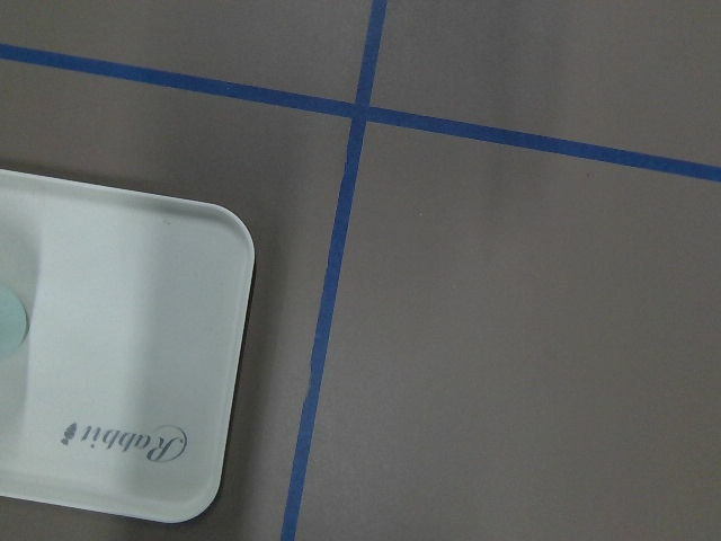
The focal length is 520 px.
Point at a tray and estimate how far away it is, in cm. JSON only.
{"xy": [131, 281], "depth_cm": 36.4}
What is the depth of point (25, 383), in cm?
36.7
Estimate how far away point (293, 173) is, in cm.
36.5
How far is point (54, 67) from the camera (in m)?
0.359
